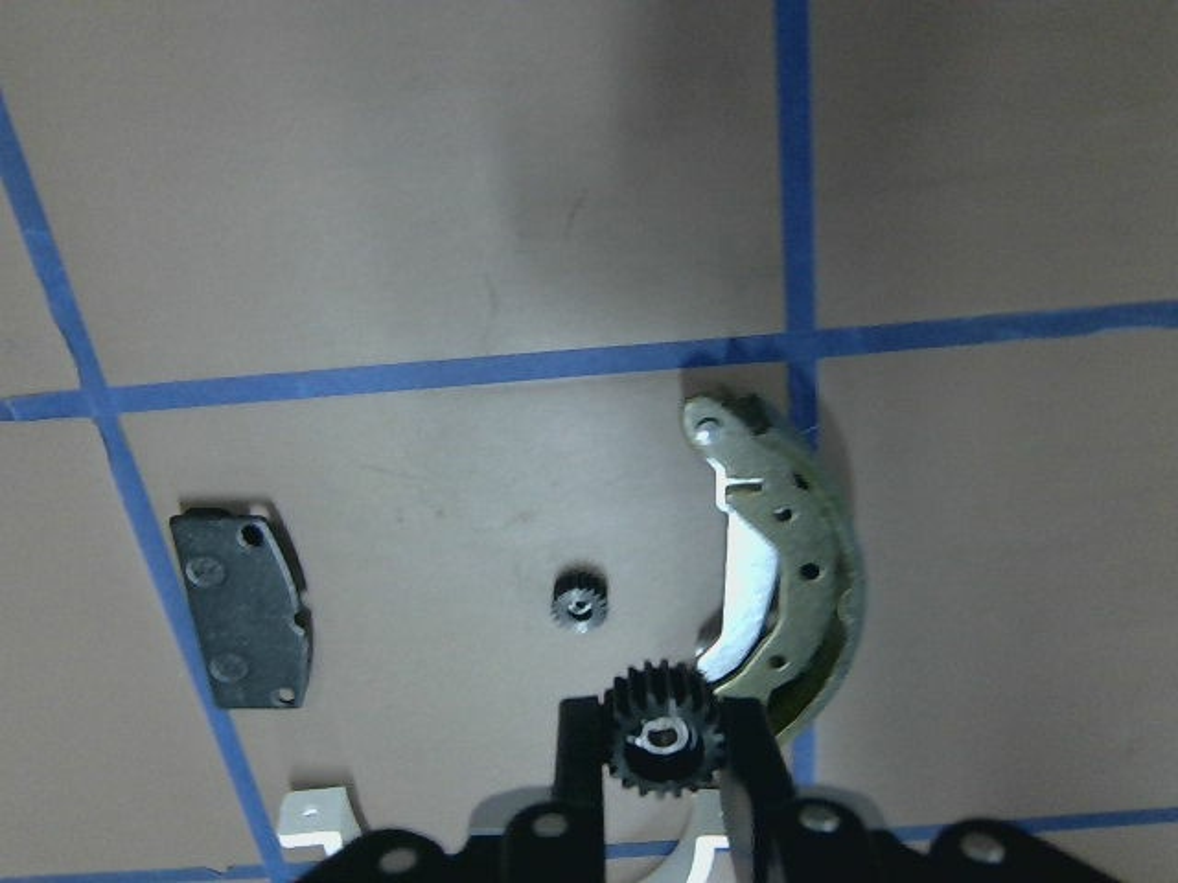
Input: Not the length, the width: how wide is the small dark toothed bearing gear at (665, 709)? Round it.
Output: 2 centimeters
